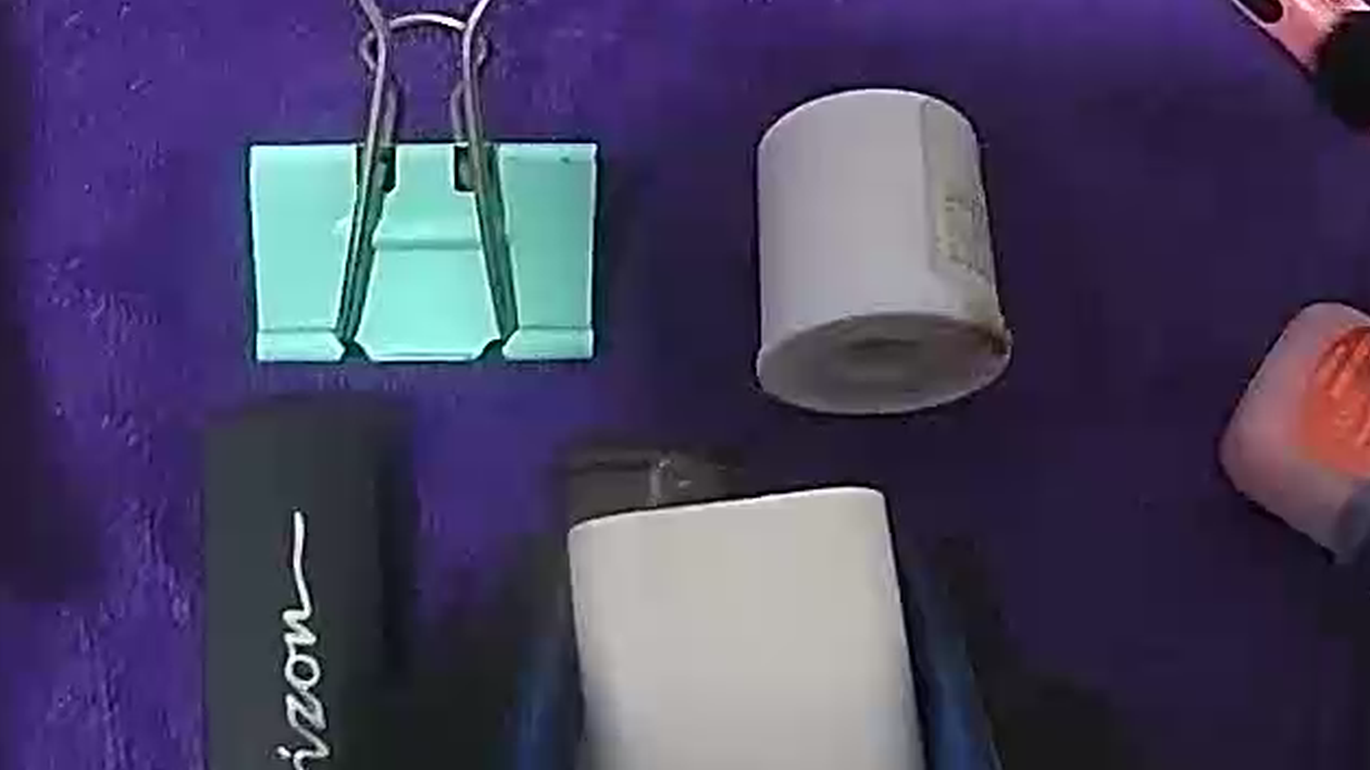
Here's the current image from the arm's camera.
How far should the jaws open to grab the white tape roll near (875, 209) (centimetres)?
2.7 centimetres.
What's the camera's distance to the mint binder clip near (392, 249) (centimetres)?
15.3 centimetres.
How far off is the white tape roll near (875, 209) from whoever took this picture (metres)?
0.154 metres.
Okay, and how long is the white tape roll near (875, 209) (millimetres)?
40 millimetres.
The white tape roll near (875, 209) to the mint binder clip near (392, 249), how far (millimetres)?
56 millimetres.
